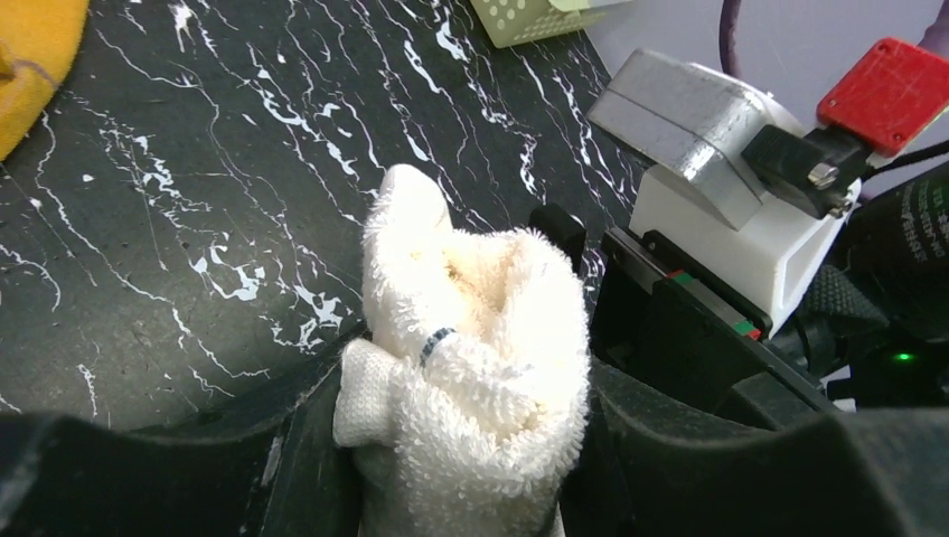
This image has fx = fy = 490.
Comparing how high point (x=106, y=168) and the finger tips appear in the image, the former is higher.
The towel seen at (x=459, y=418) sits 72 millimeters from the gripper's fingertips.
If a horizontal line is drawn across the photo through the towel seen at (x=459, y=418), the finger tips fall above it.
